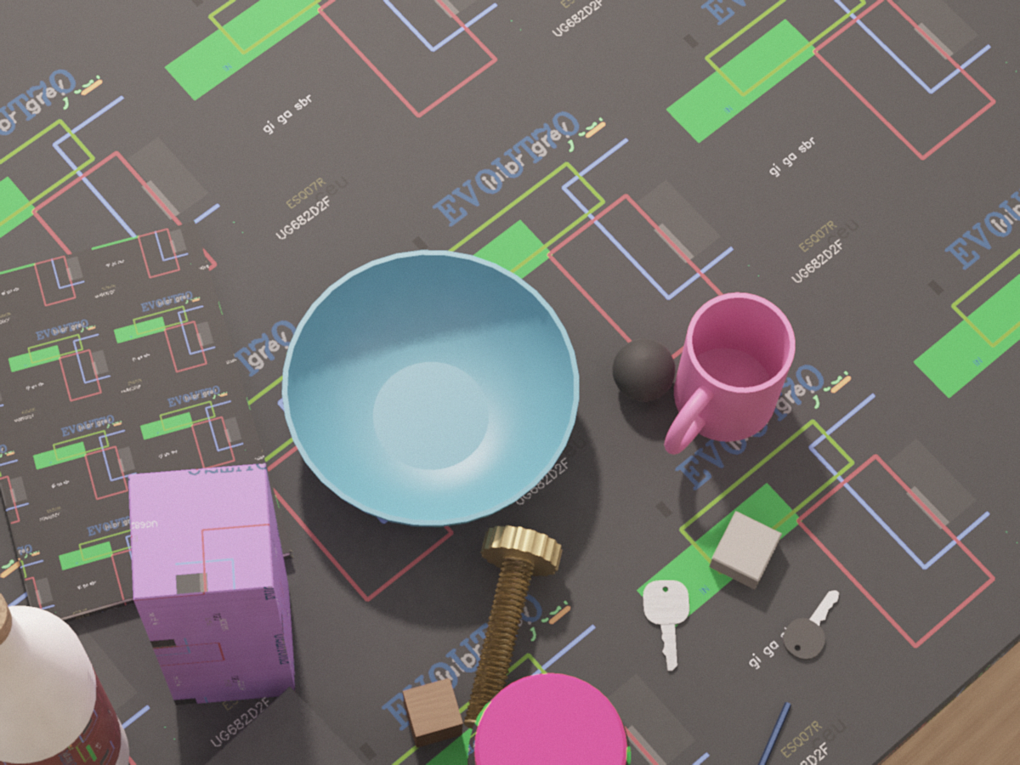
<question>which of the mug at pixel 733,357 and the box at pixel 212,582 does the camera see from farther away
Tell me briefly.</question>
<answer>the mug</answer>
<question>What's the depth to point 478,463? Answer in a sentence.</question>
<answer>That's 1.49 metres.</answer>
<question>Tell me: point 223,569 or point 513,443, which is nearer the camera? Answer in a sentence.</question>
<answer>Point 223,569 is in front.</answer>
